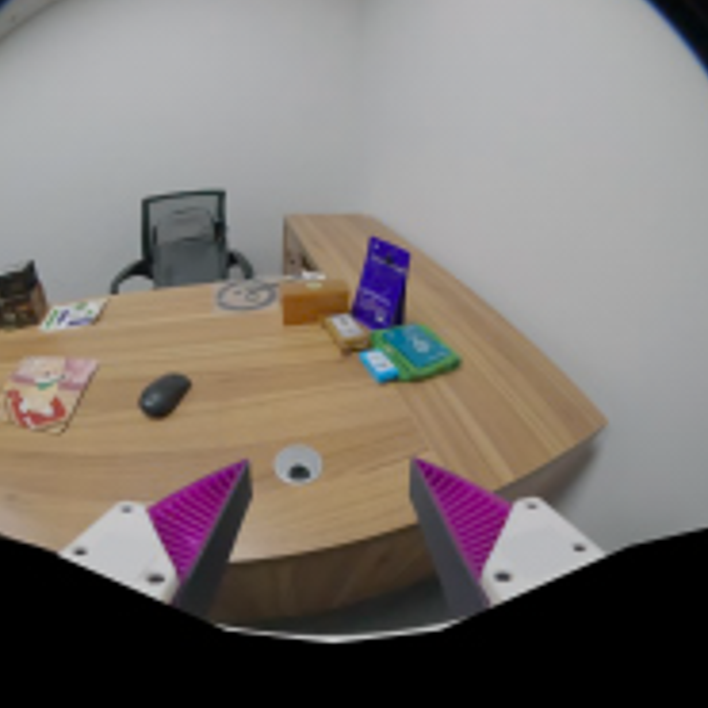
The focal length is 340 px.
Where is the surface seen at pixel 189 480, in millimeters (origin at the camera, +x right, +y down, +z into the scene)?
(-223, 177, 398)

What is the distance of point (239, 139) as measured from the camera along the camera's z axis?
1.51 metres

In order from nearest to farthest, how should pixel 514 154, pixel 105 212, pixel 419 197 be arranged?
pixel 514 154 < pixel 419 197 < pixel 105 212

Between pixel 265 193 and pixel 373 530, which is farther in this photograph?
pixel 265 193

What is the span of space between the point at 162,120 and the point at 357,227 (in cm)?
127.5

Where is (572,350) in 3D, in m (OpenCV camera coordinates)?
(0.593, -0.003, 0.766)

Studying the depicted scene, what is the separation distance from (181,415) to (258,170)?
65.73 inches

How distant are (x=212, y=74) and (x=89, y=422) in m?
1.85

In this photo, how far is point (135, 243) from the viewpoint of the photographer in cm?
160.2

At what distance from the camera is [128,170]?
133.5 cm

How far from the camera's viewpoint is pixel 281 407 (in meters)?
0.54

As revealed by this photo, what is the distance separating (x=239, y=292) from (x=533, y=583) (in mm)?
874

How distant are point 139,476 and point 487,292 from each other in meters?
1.07

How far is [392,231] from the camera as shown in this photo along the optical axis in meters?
1.49

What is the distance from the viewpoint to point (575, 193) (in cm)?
63.8

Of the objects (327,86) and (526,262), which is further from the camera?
(327,86)

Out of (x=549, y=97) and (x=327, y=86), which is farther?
(x=327, y=86)

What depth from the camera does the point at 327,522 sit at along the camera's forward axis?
0.39 metres

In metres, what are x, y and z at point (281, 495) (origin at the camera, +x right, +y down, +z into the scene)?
(-0.094, 0.189, 0.411)

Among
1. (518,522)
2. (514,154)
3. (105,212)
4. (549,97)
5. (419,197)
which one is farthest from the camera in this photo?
(105,212)

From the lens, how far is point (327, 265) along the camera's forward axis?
3.447ft

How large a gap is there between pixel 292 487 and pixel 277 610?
0.55 meters

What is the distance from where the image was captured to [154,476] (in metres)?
0.39
